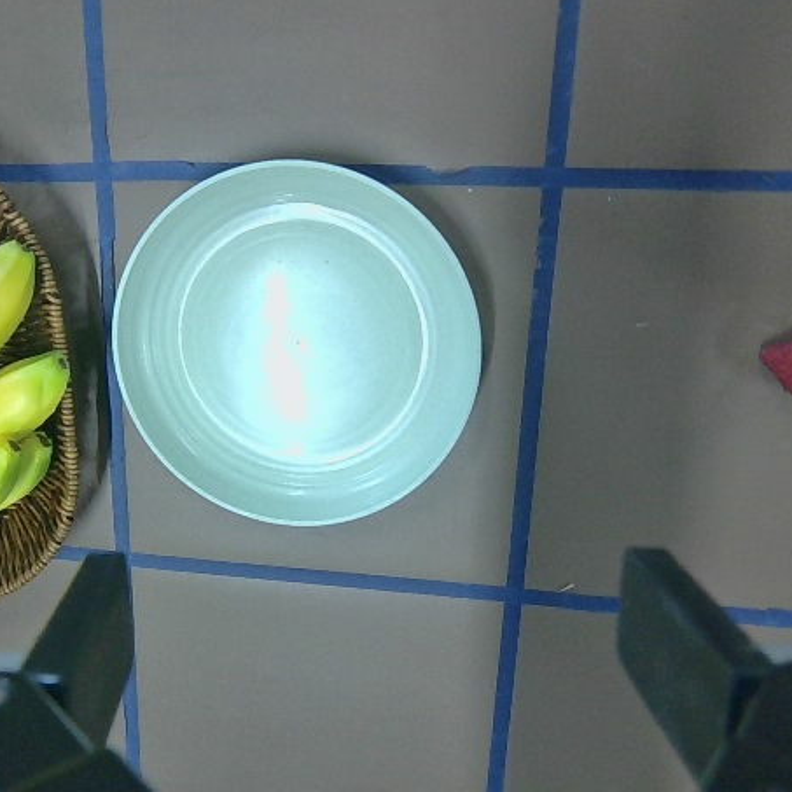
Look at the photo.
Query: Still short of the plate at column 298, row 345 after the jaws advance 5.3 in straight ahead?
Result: Yes
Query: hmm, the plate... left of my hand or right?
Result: Should be left.
